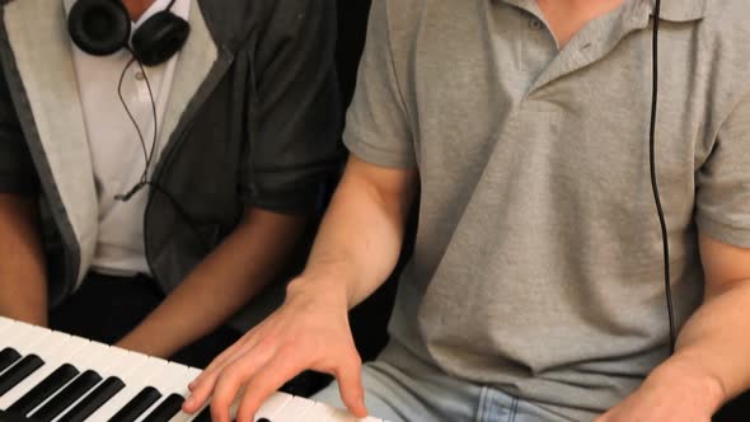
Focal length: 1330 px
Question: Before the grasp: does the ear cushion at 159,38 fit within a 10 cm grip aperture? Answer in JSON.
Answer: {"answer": true}

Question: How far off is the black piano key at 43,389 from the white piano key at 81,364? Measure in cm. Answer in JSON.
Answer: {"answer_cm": 4.3}

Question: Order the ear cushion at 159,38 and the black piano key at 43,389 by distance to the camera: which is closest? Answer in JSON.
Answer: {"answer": "black piano key"}

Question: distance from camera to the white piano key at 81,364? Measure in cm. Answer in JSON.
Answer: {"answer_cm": 122.5}

